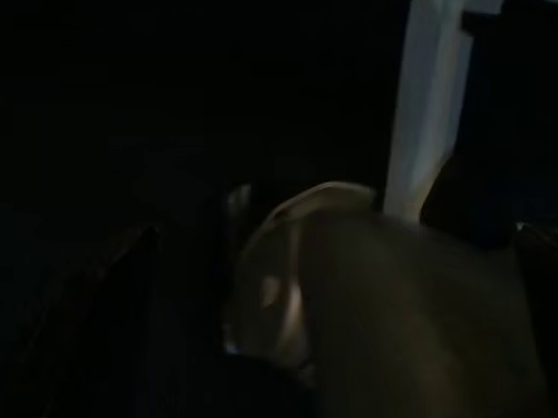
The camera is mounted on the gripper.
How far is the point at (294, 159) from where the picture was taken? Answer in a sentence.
Its depth is about 0.601 m.
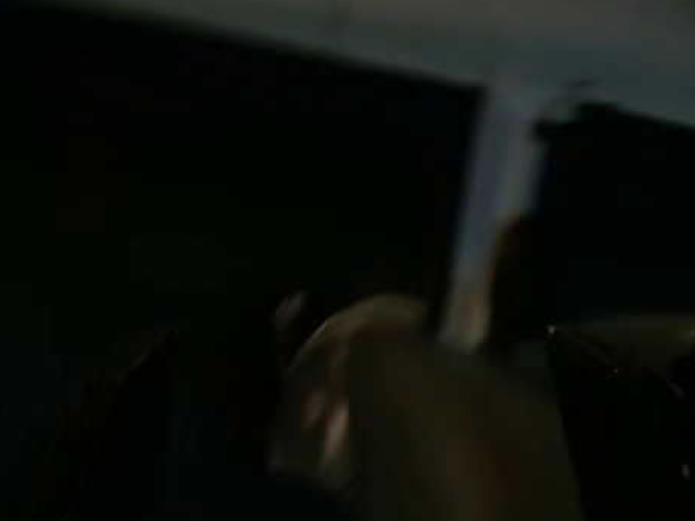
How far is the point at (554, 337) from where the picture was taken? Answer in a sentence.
Its depth is about 0.109 m.
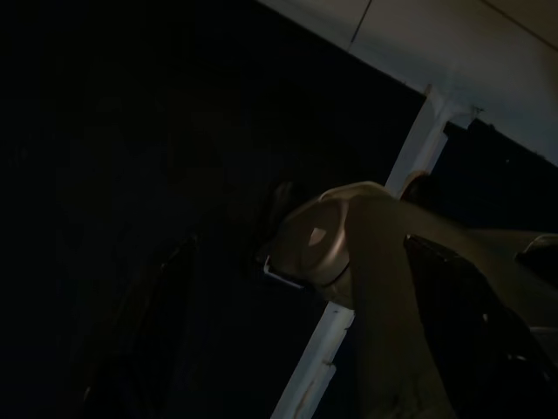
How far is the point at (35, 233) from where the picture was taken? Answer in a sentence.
Its depth is about 0.528 m.
